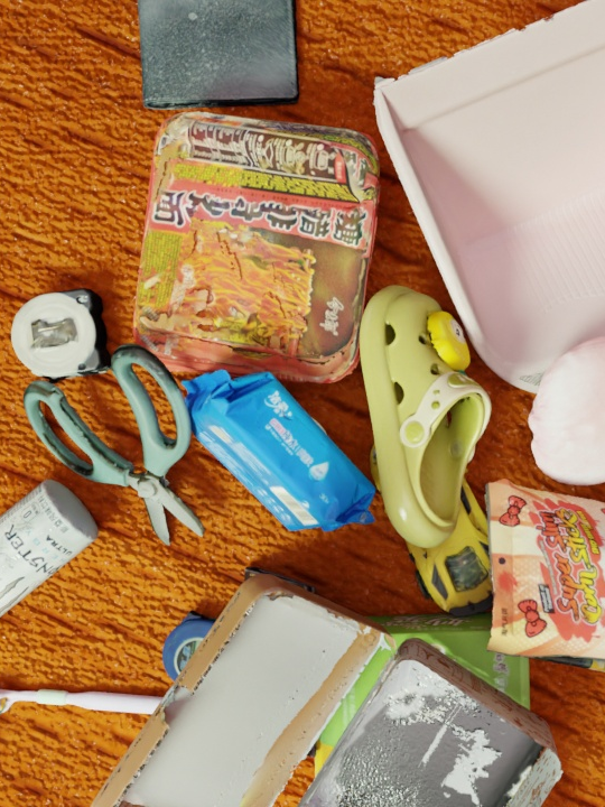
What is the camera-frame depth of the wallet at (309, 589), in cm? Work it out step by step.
Edge pixels: (248, 567), (313, 754)
True size across the line of sight ~ 14.5 cm
Size in the image = sqrt((313 - 248)**2 + (754 - 567)**2) = 198 px
Focal length ~ 1030 px
Distance = focal length * true size / size in the image = 1030 * 14.5 / 198 = 75.4 cm
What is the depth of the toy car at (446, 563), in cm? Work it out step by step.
Edge pixels: (464, 480), (474, 615)
True size across the line of sight ~ 10.2 cm
Size in the image = sqrt((474 - 464)**2 + (615 - 480)**2) = 135 px
Distance = focal length * true size / size in the image = 1030 * 10.2 / 135 = 77.8 cm
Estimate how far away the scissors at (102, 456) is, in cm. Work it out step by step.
Edge pixels: (122, 345), (200, 535)
True size across the line of sight ~ 14.9 cm
Size in the image = sqrt((200 - 122)**2 + (535 - 345)**2) = 205 px
Distance = focal length * true size / size in the image = 1030 * 14.9 / 205 = 74.9 cm
